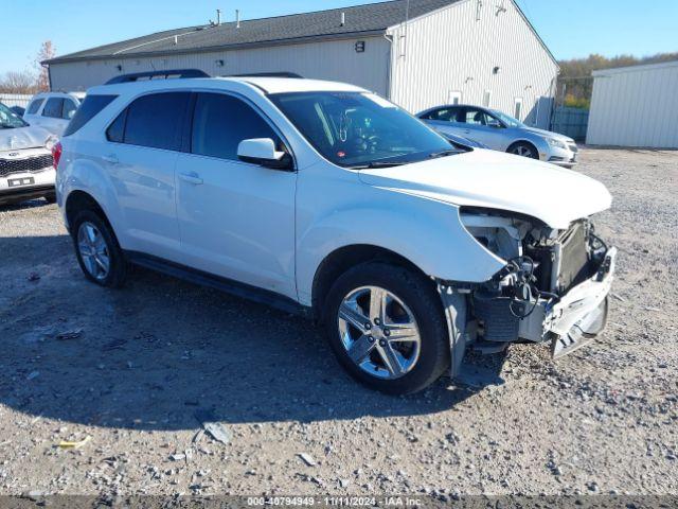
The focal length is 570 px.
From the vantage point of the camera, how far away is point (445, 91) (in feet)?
73.6

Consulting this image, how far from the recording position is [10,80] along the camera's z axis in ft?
196

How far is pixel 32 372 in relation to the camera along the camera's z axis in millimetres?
3895

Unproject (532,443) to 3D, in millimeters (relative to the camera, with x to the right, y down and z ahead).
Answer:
(1057, 1034, 3117)

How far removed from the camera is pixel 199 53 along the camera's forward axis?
26266 mm

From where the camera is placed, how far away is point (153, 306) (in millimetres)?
5070

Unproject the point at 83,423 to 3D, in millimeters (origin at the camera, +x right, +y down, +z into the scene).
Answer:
(-1488, 983, 3316)

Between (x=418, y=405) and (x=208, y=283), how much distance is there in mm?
1931

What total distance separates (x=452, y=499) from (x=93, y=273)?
14.0 feet

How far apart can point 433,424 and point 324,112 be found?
7.47 ft

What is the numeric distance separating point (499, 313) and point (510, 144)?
11.7 meters

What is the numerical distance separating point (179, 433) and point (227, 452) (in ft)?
1.14

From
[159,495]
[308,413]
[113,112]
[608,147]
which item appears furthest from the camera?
[608,147]

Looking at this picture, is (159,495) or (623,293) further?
(623,293)

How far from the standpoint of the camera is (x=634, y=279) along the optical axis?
226 inches

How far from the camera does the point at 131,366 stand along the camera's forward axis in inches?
157

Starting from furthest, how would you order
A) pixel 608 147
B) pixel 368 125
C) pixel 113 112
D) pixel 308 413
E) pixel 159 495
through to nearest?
pixel 608 147, pixel 113 112, pixel 368 125, pixel 308 413, pixel 159 495

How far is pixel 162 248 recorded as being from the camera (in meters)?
4.76

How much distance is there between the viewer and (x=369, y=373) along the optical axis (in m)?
3.59

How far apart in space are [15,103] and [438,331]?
133ft

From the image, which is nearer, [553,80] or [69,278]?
[69,278]

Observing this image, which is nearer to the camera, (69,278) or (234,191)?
(234,191)

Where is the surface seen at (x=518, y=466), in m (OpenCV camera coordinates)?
(0.93, 1.09, 2.94)
